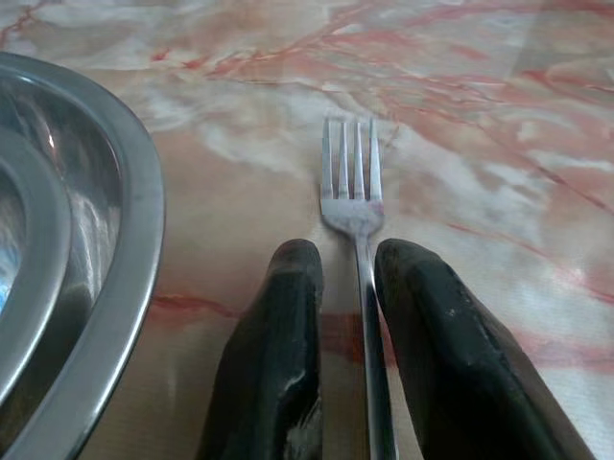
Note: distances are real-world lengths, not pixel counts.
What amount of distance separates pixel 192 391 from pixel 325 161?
0.100 meters

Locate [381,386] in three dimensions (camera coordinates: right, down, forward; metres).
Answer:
(0.019, 0.040, 0.092)

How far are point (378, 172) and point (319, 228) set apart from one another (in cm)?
4.0

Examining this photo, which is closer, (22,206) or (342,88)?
(22,206)

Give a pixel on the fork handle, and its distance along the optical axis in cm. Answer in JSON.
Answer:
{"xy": [369, 317], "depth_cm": 10.6}

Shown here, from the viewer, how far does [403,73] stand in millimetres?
223

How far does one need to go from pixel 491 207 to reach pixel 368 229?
51 mm

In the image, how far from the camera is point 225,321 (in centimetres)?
10.8

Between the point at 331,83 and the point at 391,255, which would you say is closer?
the point at 391,255

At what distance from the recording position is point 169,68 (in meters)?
0.213

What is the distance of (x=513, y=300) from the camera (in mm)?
116

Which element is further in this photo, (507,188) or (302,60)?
(302,60)

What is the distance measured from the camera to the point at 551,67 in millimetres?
241

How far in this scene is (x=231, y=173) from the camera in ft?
0.497

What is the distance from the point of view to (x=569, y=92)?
217 mm

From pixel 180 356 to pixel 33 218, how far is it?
0.172 feet

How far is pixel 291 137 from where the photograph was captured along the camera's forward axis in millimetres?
171

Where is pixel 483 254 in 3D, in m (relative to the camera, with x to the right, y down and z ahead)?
(0.060, 0.011, 0.129)
